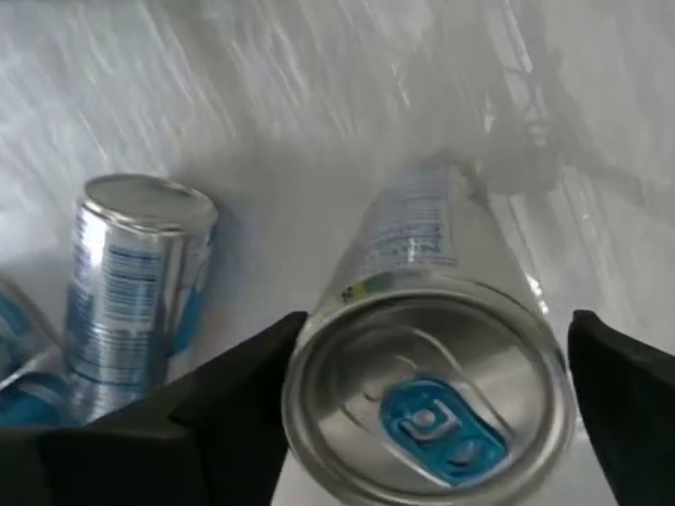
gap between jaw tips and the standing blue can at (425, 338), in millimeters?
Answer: 30 mm
